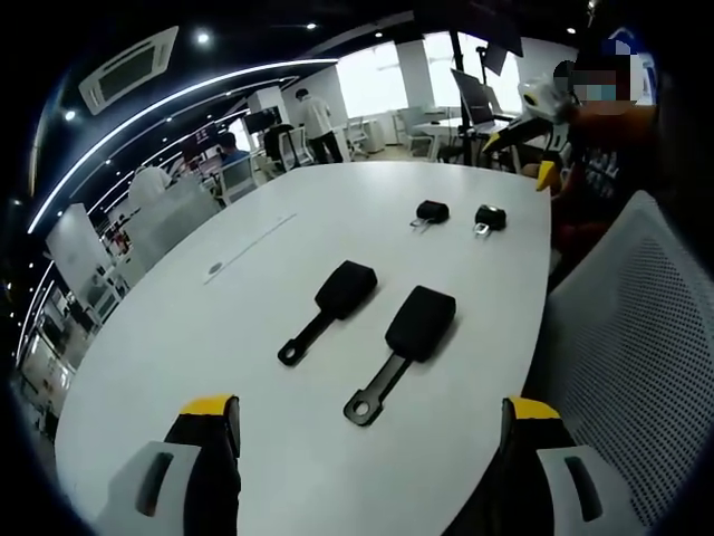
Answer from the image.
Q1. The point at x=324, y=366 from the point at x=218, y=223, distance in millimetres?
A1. The real-world distance between the point at x=324, y=366 and the point at x=218, y=223 is approximately 677mm.

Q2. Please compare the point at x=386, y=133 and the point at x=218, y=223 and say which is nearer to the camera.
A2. Of the point at x=386, y=133 and the point at x=218, y=223, the lower depth value goes to the point at x=218, y=223.

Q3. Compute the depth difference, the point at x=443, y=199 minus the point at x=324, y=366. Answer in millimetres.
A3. Depth-wise, the point at x=443, y=199 exceeds the point at x=324, y=366 by 212mm.

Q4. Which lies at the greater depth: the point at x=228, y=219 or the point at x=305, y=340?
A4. For the point at x=228, y=219 versus the point at x=305, y=340, the deeper object is the point at x=228, y=219.

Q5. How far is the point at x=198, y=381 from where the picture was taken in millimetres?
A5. The distance from the camera to the point at x=198, y=381 is 239mm.

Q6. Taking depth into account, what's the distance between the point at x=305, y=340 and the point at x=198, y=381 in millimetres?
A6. distance from the point at x=305, y=340 to the point at x=198, y=381 is roughly 172mm

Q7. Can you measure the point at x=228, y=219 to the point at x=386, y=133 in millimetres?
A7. From the point at x=228, y=219 to the point at x=386, y=133 it is 4214mm.

